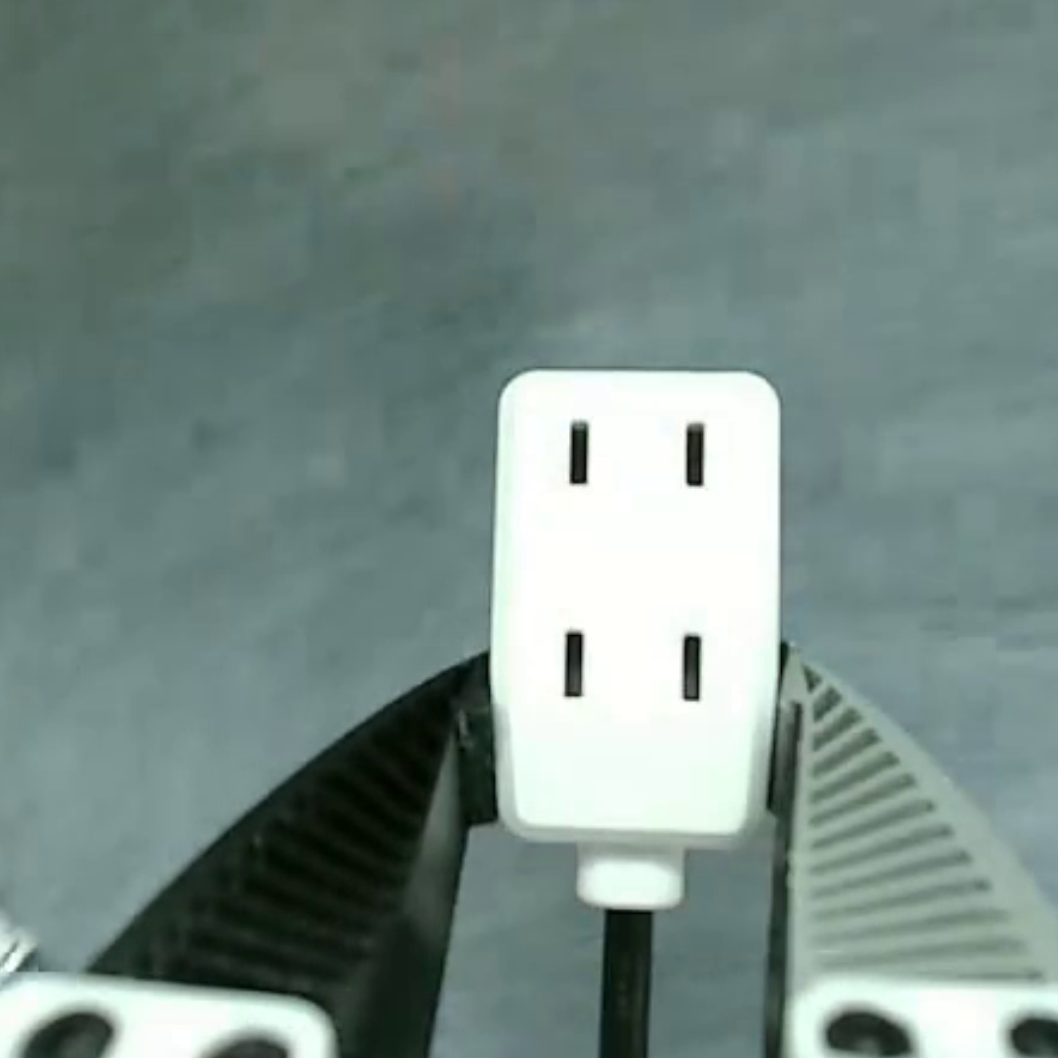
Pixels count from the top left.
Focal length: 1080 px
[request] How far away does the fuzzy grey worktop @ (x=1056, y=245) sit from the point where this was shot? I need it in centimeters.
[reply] 15.9 centimeters.
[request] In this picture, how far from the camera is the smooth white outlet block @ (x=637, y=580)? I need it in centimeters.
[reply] The camera is 11.7 centimeters from the smooth white outlet block @ (x=637, y=580).
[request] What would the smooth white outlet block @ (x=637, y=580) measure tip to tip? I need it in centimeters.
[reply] 5.2 centimeters or so.
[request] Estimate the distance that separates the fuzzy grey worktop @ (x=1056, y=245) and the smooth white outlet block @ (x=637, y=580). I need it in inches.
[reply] roughly 3.5 inches
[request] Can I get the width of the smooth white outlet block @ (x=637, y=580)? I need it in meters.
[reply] I'd estimate 0.031 meters.
